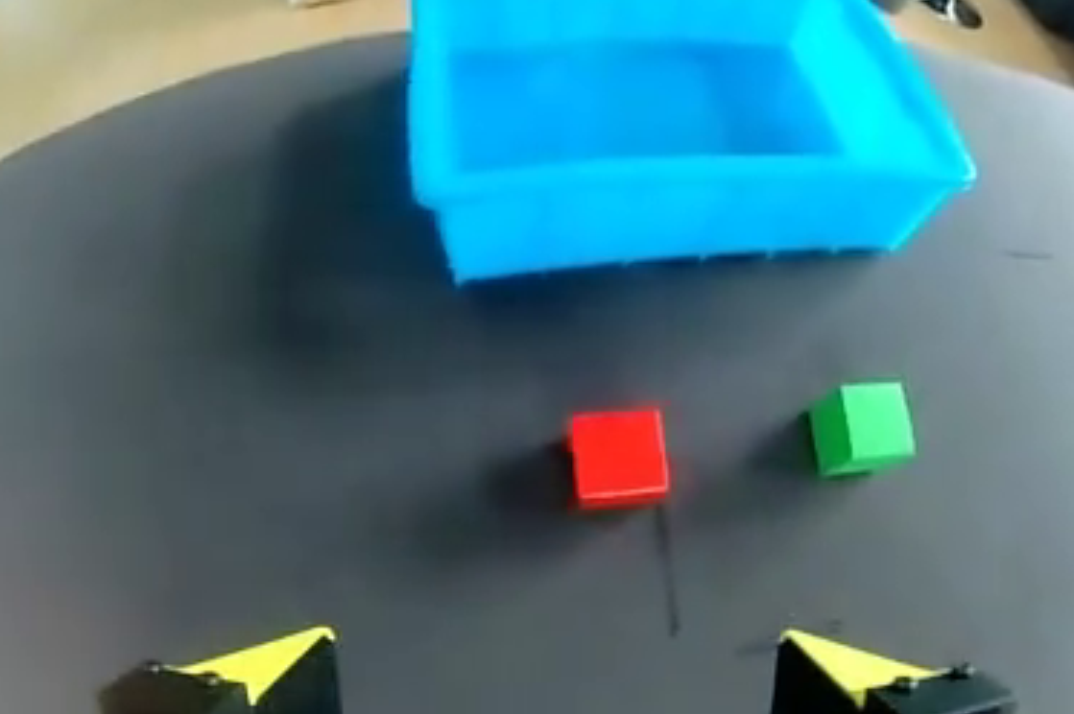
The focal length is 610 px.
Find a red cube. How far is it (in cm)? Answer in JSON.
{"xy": [614, 453], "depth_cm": 20.2}
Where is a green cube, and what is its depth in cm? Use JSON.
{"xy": [859, 427], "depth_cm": 20.4}
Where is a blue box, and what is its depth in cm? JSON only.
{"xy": [686, 231], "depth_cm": 23.0}
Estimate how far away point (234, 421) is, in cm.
23.1
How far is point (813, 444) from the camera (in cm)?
23.2
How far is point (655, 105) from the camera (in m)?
0.28
